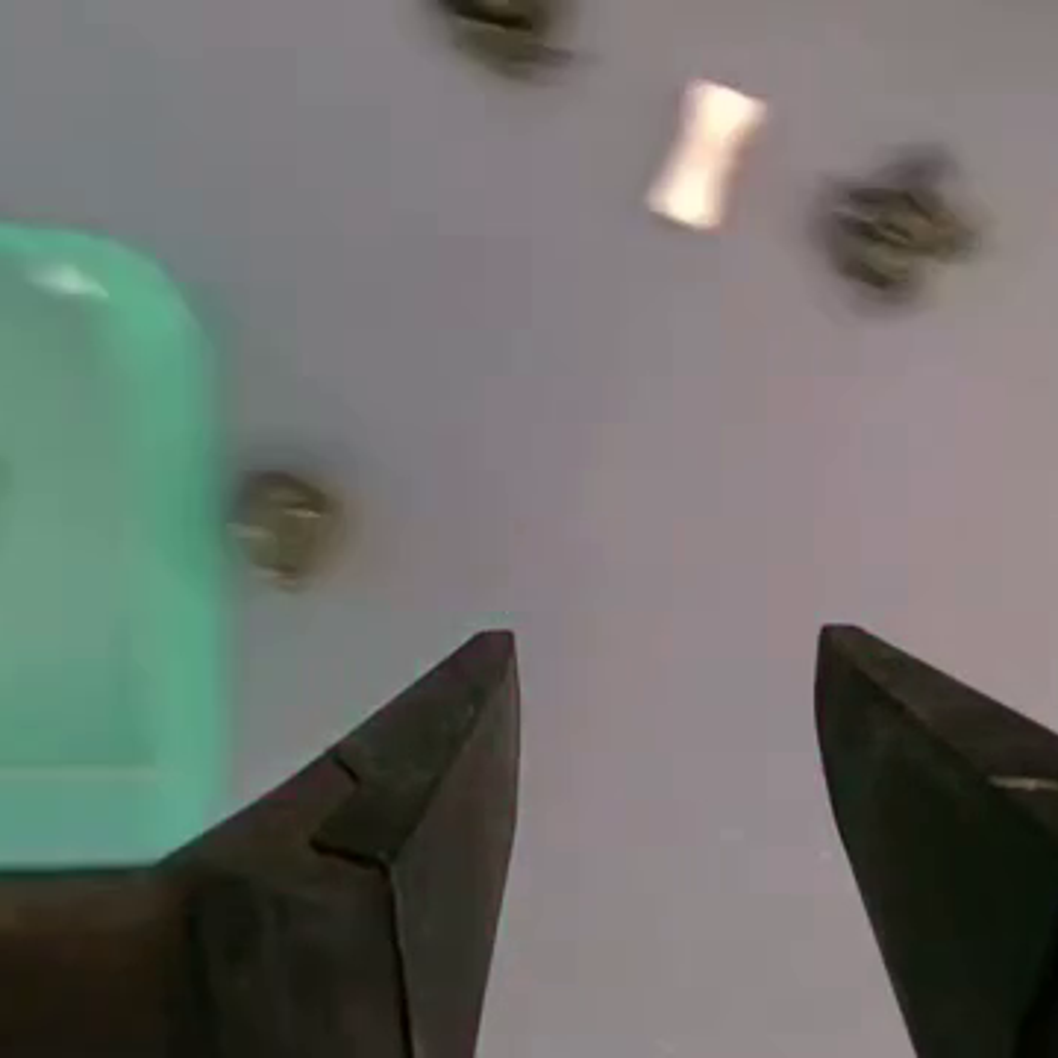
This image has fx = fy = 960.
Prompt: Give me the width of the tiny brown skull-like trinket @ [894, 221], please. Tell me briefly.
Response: Something like 0.025 metres.

